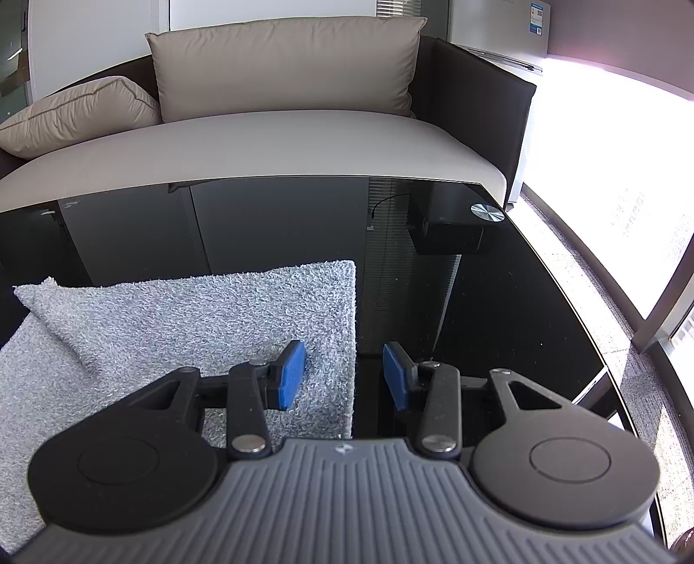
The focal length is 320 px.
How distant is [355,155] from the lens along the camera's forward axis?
564 mm

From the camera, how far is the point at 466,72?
712 mm

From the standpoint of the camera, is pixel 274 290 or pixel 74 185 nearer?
pixel 274 290

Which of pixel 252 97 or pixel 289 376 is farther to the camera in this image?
pixel 252 97

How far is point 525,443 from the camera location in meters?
0.052

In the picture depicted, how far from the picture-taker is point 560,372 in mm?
164

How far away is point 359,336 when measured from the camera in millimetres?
190

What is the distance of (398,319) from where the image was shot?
20.1 cm

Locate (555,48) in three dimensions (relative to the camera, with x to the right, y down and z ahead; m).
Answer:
(0.877, -0.939, 0.869)

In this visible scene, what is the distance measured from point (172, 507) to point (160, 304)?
0.619 feet

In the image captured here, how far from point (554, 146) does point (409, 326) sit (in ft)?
4.698

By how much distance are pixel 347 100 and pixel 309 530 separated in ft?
3.577

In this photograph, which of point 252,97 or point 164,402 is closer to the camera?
point 164,402

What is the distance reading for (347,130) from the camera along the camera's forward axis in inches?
28.13

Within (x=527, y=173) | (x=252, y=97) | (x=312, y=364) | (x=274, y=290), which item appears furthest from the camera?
(x=527, y=173)

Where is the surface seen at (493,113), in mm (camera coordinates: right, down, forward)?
(334, -362, 604)

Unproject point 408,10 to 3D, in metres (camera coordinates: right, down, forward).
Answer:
(0.328, -1.356, 1.216)

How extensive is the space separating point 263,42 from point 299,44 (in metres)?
0.121

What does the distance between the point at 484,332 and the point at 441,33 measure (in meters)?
1.310

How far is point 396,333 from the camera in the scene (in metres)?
0.193

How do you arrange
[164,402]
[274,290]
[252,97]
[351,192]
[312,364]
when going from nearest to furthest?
[164,402] < [312,364] < [274,290] < [351,192] < [252,97]

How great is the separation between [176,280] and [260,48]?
946 mm

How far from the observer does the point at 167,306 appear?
0.636 feet
